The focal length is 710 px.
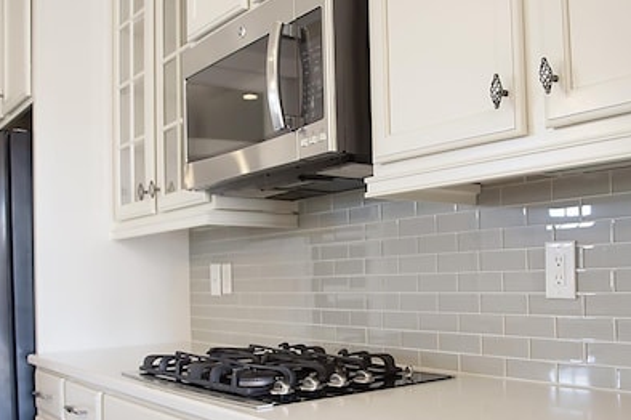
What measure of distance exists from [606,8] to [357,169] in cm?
78

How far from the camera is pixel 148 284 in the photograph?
9.99 feet

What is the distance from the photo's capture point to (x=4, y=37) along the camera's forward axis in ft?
10.8

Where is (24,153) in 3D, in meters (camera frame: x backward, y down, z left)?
(-2.89, -0.21, 1.12)

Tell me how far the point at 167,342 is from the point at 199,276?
0.31 m

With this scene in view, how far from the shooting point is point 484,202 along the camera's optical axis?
5.56 ft

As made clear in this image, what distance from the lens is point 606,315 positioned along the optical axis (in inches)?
55.5

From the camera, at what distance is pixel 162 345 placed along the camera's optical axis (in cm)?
297

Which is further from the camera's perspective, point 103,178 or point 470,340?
point 103,178

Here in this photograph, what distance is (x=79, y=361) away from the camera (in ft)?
8.13

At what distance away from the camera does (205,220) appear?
92.9 inches

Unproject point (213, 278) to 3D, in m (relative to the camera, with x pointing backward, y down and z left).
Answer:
(-2.96, 0.28, 0.42)

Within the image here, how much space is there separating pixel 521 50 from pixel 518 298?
2.06 feet

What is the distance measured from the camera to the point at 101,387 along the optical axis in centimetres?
209

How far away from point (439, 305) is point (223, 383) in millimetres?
588

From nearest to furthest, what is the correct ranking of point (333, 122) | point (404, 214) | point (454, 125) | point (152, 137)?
point (454, 125), point (333, 122), point (404, 214), point (152, 137)

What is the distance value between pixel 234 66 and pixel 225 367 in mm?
840

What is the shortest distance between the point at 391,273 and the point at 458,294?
0.89 ft

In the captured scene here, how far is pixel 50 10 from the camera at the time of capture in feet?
9.70

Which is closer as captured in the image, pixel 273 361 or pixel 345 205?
pixel 273 361

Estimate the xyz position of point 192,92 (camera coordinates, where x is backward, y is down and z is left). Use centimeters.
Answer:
(-226, -36, 37)

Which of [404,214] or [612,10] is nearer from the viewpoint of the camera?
[612,10]

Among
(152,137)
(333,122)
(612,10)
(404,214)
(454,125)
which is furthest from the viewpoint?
(152,137)
